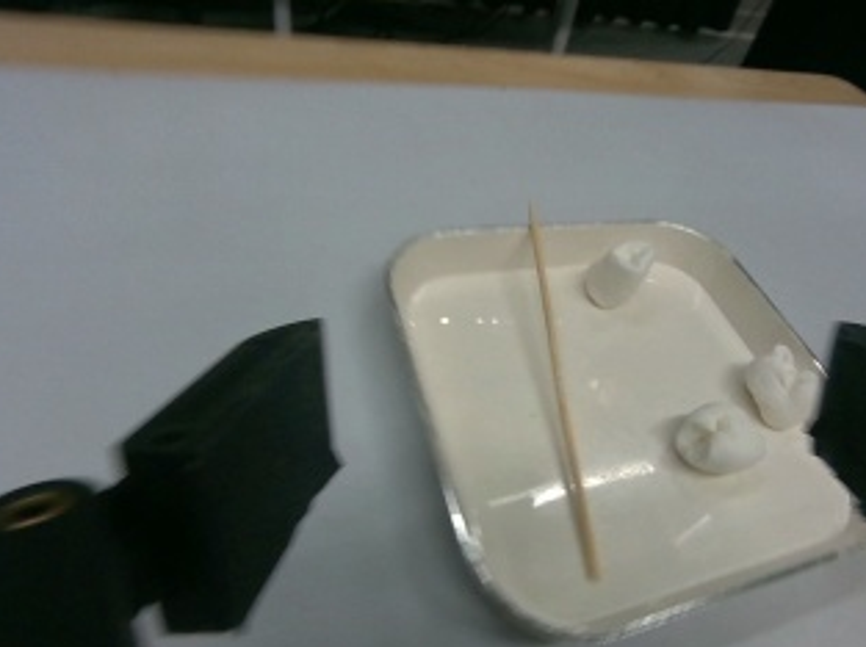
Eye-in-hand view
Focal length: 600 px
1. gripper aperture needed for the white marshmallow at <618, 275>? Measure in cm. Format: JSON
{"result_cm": 2.0}
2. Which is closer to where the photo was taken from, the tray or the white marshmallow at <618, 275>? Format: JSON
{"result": "tray"}
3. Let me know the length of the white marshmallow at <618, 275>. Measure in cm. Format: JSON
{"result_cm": 3.1}
